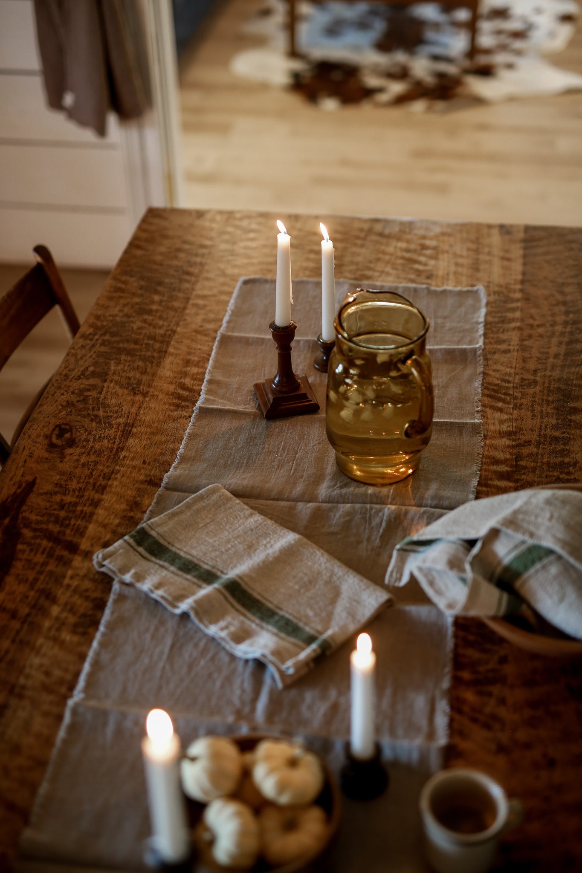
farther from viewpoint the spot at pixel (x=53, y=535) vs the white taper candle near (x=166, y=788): The spot at pixel (x=53, y=535).
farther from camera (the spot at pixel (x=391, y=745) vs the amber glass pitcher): The amber glass pitcher.
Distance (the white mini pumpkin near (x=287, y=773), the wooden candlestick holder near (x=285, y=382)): 2 ft.
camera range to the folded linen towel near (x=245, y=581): 5 ft.
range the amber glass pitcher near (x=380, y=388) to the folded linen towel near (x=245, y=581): 1 ft.
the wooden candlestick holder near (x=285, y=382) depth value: 6 ft.
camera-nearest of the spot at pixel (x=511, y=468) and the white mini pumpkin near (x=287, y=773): The white mini pumpkin near (x=287, y=773).
